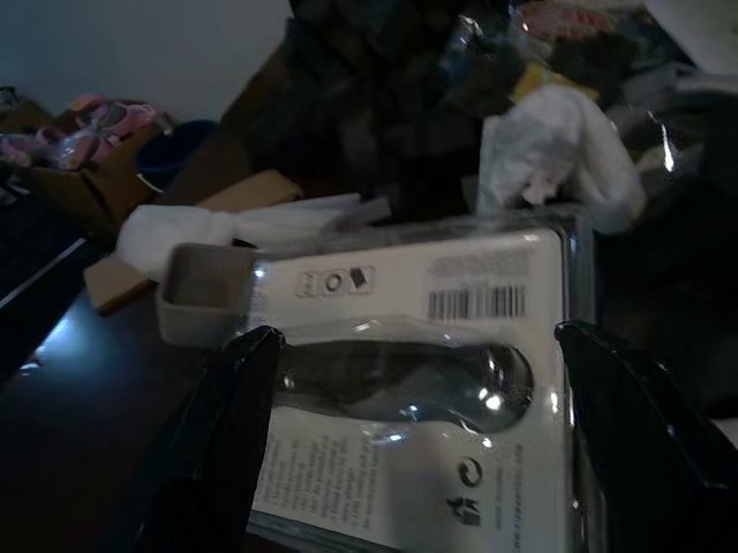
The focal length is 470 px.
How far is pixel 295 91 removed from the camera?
1.053 ft

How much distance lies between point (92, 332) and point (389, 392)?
0.664ft

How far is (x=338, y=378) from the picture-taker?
0.162m

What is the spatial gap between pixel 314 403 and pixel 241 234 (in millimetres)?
158

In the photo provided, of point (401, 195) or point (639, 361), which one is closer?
point (639, 361)

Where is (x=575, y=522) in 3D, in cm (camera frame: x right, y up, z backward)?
(4.9, -6.2, -11.5)

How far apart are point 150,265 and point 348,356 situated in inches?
6.24

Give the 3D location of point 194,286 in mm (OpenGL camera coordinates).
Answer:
(-88, -7, -231)

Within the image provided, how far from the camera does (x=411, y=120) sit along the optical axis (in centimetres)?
27.7

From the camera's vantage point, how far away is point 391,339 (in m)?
0.160

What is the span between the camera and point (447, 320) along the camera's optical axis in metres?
0.154

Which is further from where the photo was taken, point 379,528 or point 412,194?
point 412,194

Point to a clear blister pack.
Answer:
(397, 392)

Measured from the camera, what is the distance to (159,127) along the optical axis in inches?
51.10

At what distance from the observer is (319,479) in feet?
0.478

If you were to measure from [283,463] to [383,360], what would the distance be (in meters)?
0.047

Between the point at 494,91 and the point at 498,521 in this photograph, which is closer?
the point at 498,521

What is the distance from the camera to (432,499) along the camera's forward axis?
0.130 meters
